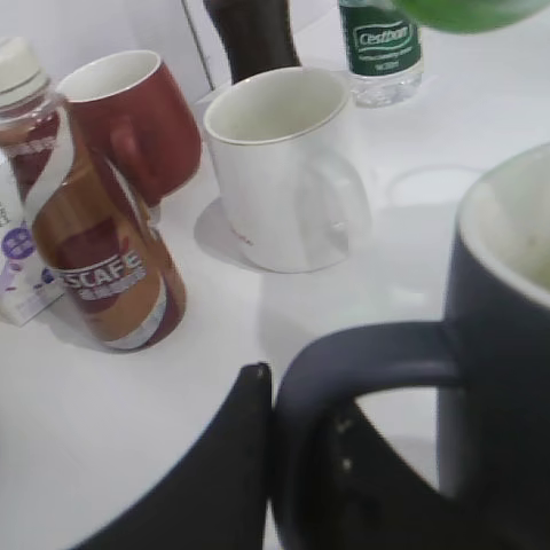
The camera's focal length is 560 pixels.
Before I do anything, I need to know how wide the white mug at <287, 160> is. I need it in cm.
7.3 centimeters

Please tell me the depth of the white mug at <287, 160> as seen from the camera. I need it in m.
0.276 meters

